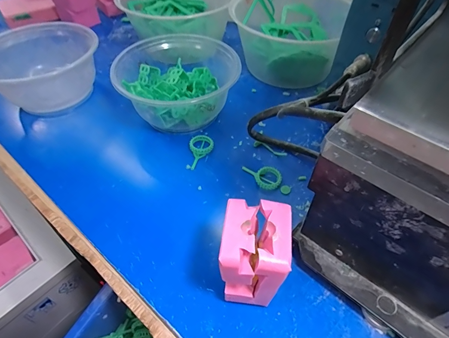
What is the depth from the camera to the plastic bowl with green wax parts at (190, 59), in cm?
34.1
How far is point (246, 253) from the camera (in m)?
0.181
